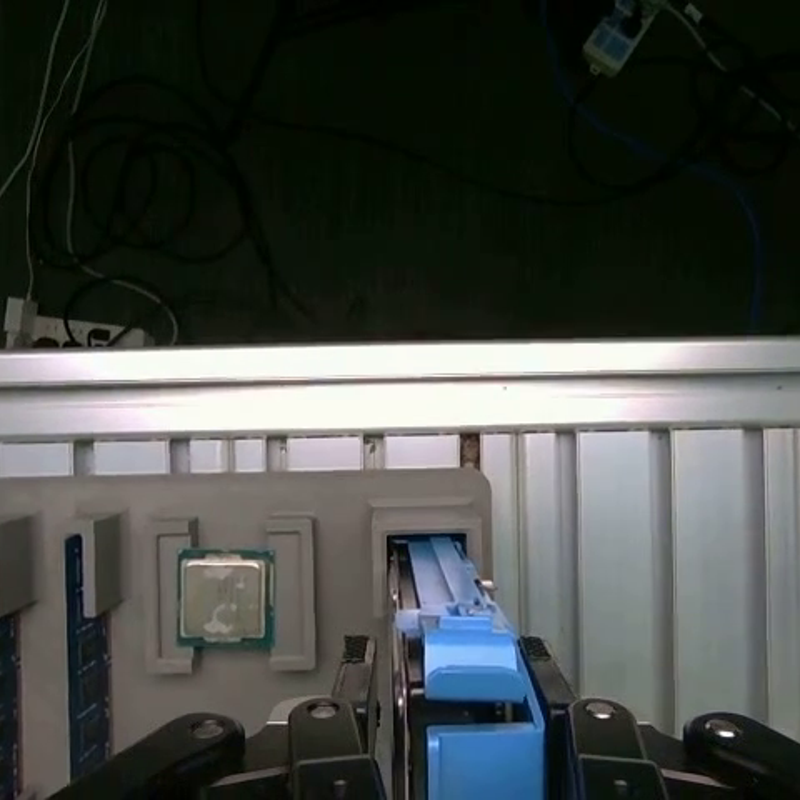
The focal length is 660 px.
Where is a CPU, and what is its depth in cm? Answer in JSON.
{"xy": [225, 597], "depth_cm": 25.0}
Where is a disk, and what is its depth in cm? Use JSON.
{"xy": [445, 584], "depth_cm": 17.8}
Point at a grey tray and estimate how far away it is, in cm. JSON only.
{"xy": [332, 502], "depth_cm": 26.4}
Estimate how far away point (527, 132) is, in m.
1.123
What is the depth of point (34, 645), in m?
0.261
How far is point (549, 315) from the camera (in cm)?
112.7
